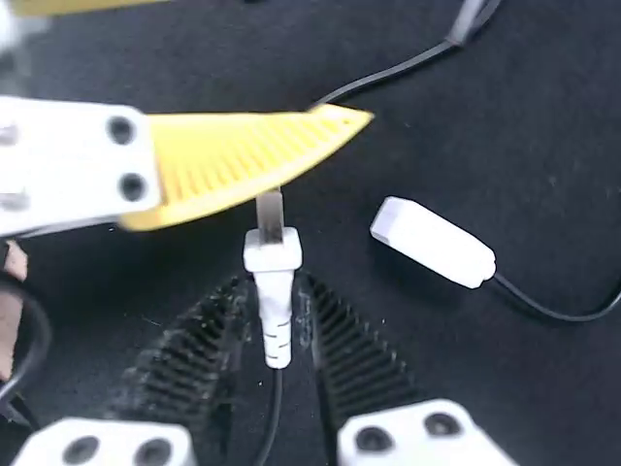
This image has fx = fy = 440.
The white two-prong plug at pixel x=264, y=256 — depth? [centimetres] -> about 11.6cm
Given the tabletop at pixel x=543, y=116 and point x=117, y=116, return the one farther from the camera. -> the tabletop at pixel x=543, y=116
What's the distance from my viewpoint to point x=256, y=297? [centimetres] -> about 12.4cm
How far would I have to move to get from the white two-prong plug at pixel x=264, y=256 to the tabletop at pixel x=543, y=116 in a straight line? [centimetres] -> about 16.4cm
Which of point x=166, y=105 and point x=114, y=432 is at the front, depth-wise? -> point x=114, y=432
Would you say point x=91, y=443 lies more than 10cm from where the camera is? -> no
